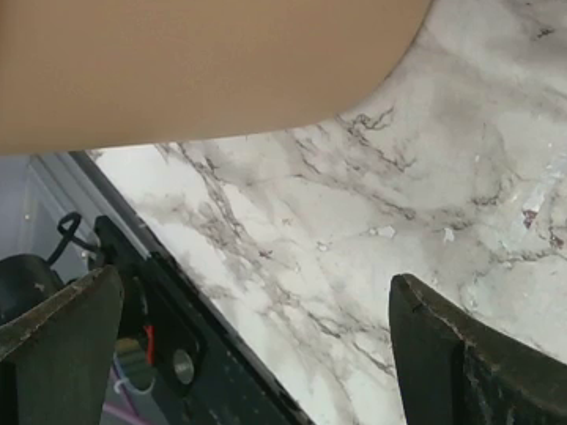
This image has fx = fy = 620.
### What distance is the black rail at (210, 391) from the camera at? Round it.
Approx. 52 cm

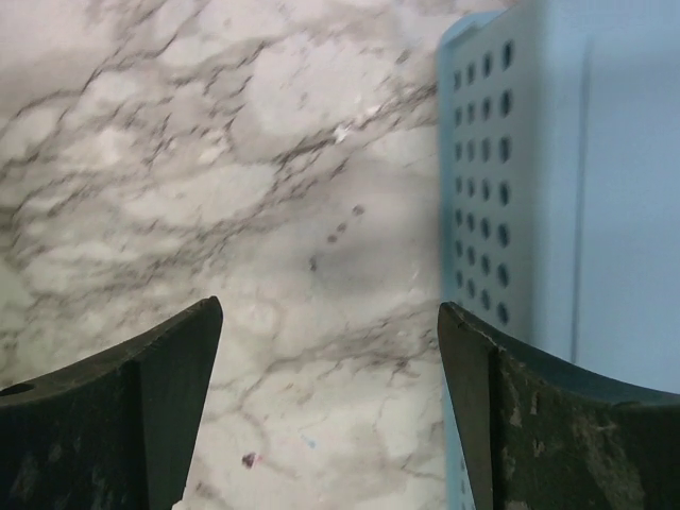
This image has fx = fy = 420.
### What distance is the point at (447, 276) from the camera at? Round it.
Approx. 21 cm

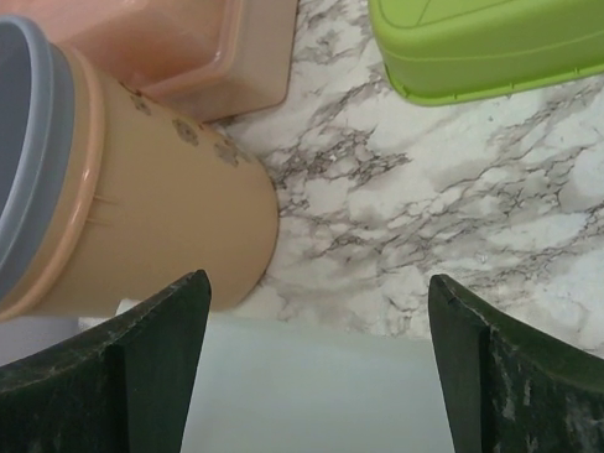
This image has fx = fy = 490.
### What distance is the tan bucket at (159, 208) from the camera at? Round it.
Approx. 40 cm

